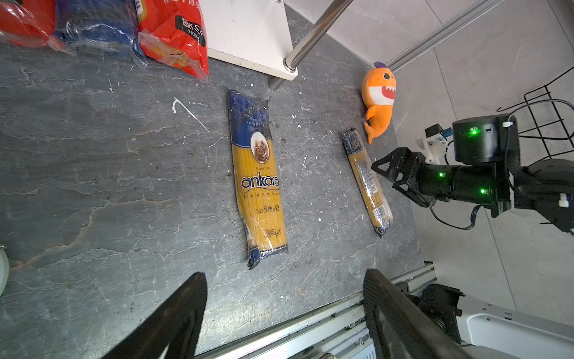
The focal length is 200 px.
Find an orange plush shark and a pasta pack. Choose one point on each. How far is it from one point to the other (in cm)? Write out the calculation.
Orange plush shark: pixel (379, 83), depth ≈ 61.2 cm
Pasta pack: pixel (258, 193), depth ≈ 32.7 cm
Gap in the image plane ≈ 43.7 cm
Depth gap = 61.2 - 32.7 = 28.5 cm
Straight-line distance = √(gap in the image plane² + depth gap²) = √(43.7² + 28.5²) = 52.2 cm
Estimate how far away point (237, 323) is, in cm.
28.9
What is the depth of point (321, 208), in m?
0.445
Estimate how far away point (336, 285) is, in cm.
41.5
